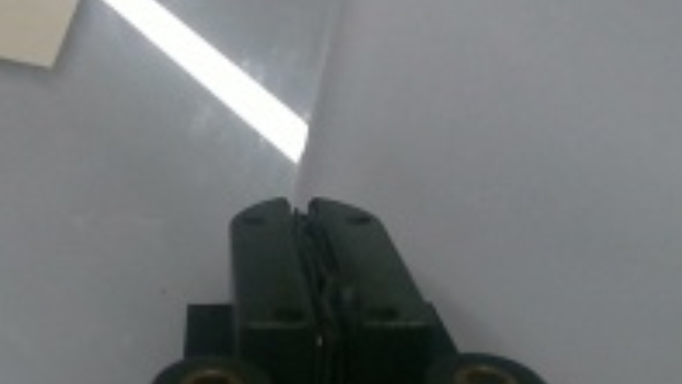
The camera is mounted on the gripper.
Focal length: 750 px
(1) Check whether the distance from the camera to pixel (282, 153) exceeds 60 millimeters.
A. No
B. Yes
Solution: B. Yes
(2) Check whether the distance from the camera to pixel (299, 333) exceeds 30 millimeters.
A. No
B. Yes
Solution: B. Yes
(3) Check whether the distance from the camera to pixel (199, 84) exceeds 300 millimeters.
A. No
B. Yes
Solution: A. No
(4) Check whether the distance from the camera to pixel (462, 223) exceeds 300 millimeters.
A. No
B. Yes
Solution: A. No
